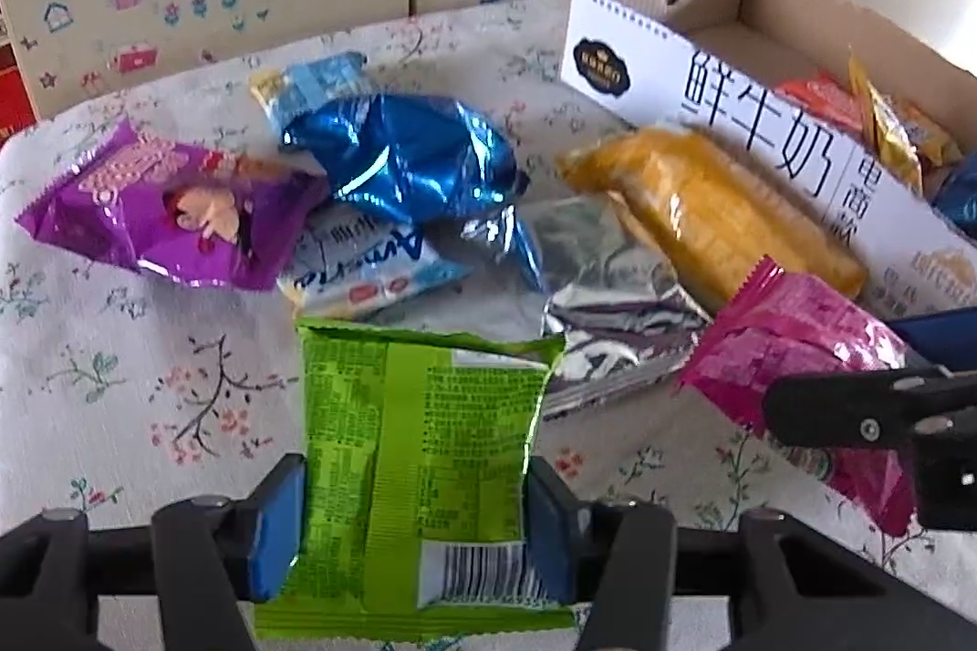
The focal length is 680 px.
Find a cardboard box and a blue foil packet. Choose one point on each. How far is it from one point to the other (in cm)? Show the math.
Cardboard box: at (725, 7), depth ≈ 42.0 cm
Blue foil packet: at (411, 160), depth ≈ 24.1 cm
Gap in the image plane ≈ 27.8 cm
Depth gap = 42.0 - 24.1 = 17.9 cm
Straight-line distance = √(gap in the image plane² + depth gap²) = √(27.8² + 17.9²) = 33.1 cm
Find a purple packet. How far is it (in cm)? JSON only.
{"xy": [173, 209], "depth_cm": 24.0}
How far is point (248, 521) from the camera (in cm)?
10.0
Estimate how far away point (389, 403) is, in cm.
15.2
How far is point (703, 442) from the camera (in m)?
0.22
